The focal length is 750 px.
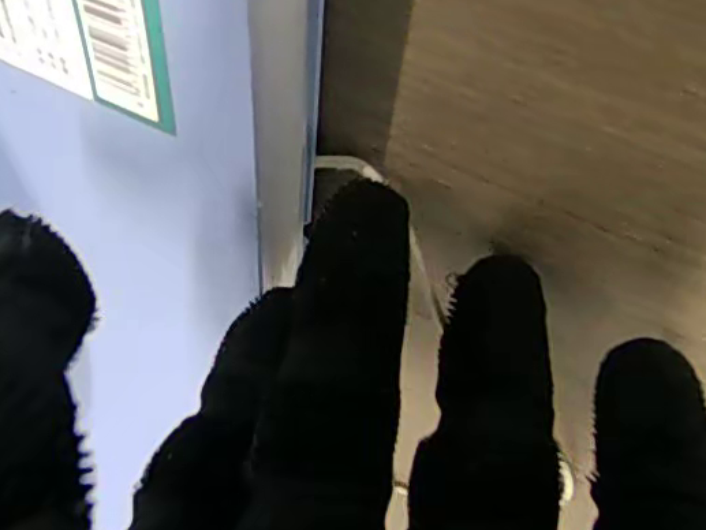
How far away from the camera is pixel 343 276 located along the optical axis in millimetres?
107

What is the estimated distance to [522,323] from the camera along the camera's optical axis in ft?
0.39

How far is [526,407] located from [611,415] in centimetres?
1.5

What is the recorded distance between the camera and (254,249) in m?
0.16

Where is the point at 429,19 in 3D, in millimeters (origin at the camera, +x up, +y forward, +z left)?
(41, 125, -12)

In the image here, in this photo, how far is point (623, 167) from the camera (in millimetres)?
127

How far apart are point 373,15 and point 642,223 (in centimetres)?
5.8

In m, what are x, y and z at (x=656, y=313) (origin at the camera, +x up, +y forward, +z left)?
(-0.009, 0.143, -0.055)

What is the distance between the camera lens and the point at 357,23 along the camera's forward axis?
13.2cm

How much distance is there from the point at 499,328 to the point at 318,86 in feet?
0.19

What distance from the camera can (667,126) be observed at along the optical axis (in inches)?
4.66

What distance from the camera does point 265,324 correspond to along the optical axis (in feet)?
0.40

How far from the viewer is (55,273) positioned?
85 millimetres

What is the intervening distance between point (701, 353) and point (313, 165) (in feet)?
0.27

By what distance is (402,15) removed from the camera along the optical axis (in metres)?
0.13

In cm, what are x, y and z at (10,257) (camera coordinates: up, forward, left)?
(0.1, 8.3, 4.0)

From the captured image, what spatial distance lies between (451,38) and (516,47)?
0.01m
